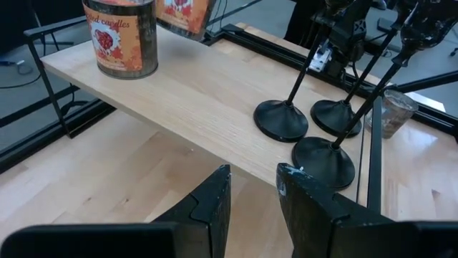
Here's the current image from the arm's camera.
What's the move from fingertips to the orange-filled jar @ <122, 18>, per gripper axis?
Left 0.122 metres / up 0.083 metres / forward 0.163 metres
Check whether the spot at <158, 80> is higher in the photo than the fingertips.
Yes
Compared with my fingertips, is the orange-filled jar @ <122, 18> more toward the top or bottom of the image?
Top
